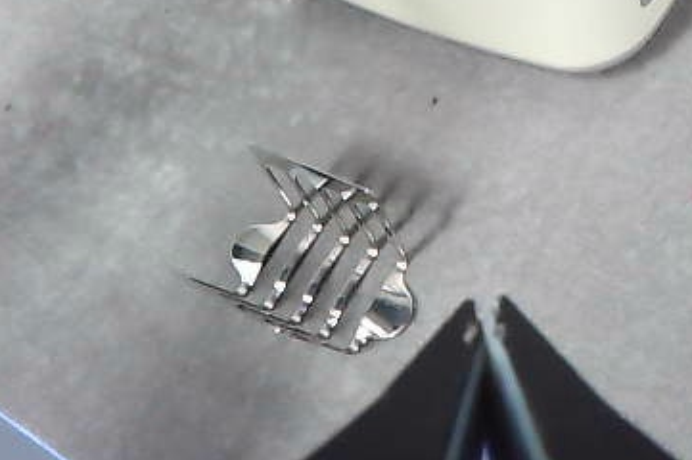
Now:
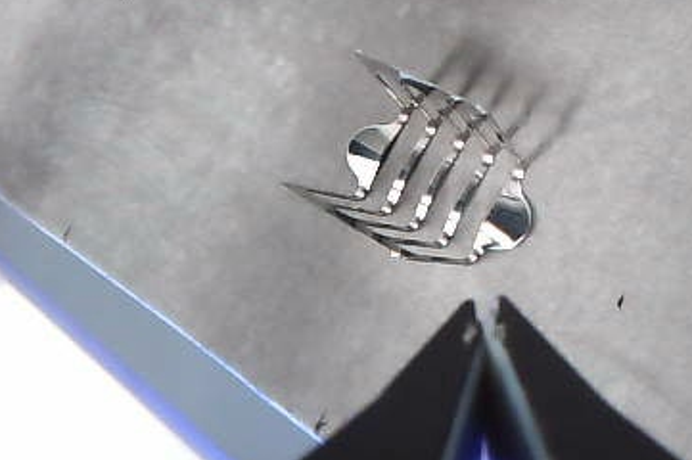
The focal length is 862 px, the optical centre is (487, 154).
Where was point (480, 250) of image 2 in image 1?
[362, 339]
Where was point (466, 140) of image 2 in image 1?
[352, 236]
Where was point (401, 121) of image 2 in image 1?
[289, 220]
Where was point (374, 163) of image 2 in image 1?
[256, 264]
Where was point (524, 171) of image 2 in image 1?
[407, 263]
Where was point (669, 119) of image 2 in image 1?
[542, 214]
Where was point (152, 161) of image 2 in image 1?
[22, 267]
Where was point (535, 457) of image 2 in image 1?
on the gripper
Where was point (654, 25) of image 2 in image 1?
[528, 133]
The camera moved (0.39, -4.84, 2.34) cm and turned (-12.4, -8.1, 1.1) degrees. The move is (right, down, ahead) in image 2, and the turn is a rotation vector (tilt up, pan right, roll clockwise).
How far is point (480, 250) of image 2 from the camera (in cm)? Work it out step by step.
Match in image 1: (362, 339)
Lens distortion: small
With the camera's turn undone = (362, 339) rotated by (12.4, 8.1, -1.1) degrees = (488, 150)
Shift in y = 150 − 250 = -100 px
Pixels from centre = 150 − 154 = -4 px
Depth = (focal length × move down − pixels from centre × move ahead) ÷ shift = (862 × (-4.84) − (-4) × 2.34) ÷ (-100) = (-4172.08 − (-9.36)) ÷ (-100) = -4162.72 ÷ (-100) = 41.6 cm
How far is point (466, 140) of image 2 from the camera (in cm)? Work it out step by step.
Match in image 1: (352, 236)
Lens distortion: small
With the camera's turn undone = (352, 236) rotated by (12.4, 8.1, -1.1) degrees = (475, 50)
Shift in y = 50 − 140 = -90 px
Pixels from centre = 50 − 154 = -104 px
Depth = (focal length × move down − pixels from centre × move ahead) ÷ shift = (862 × (-4.84) − (-104) × 2.34) ÷ (-90) = (-4172.08 − (-243.36)) ÷ (-90) = -3928.72 ÷ (-90) = 43.7 cm
